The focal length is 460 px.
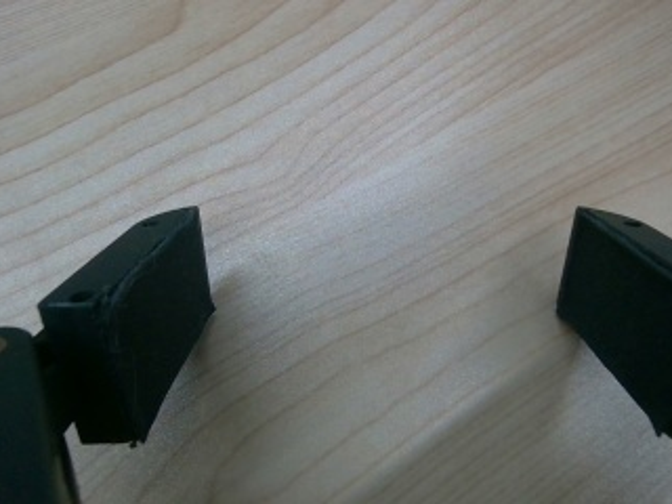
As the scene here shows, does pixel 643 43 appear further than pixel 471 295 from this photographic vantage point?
Yes

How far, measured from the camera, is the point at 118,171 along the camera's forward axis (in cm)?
12.2

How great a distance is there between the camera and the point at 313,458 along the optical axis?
0.308ft

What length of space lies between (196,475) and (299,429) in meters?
0.022

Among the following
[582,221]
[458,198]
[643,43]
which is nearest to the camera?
[582,221]

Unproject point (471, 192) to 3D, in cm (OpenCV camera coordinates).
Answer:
(3.6, -1.6, 11.8)

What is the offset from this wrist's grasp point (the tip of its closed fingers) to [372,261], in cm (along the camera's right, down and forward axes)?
(-0.1, 0.7, 0.3)

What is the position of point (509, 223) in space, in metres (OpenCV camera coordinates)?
(0.044, -0.007, 0.114)

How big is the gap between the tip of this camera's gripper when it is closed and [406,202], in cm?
1.5

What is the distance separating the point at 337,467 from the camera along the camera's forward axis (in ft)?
0.305

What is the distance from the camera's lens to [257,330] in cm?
10.5

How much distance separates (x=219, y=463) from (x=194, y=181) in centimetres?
6.8

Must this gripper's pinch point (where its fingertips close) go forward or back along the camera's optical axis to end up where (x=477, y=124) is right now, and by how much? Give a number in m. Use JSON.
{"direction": "forward", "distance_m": 0.019}

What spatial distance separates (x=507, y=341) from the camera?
0.335 feet

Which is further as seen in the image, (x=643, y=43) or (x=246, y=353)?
(x=643, y=43)

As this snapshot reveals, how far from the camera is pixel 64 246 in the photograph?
0.373ft

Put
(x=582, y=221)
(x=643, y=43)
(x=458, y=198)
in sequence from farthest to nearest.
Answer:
(x=643, y=43)
(x=458, y=198)
(x=582, y=221)

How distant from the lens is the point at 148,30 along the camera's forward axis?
0.141 m

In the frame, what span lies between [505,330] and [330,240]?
46 millimetres

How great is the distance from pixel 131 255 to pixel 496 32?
0.126 metres

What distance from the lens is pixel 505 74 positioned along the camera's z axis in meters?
0.133

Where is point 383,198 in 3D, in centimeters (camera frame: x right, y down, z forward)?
(1.2, -1.4, 11.7)

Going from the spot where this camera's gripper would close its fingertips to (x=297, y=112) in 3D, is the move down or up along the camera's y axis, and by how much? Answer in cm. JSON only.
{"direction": "up", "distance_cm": 3.5}

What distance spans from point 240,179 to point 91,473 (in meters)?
0.073

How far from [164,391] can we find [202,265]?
0.083ft

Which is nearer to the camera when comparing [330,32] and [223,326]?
[223,326]

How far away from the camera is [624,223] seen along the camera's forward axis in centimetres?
8.4
